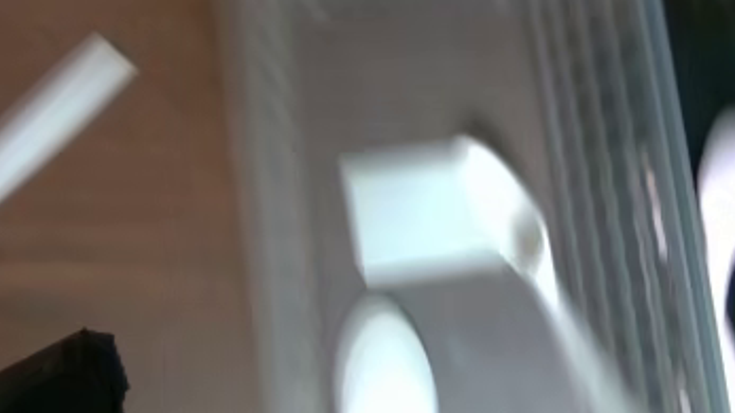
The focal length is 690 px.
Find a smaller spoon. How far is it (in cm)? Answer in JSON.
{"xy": [386, 388], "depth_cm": 26.5}
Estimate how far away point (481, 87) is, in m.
0.287
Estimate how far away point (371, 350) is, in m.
0.266
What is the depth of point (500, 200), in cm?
28.1
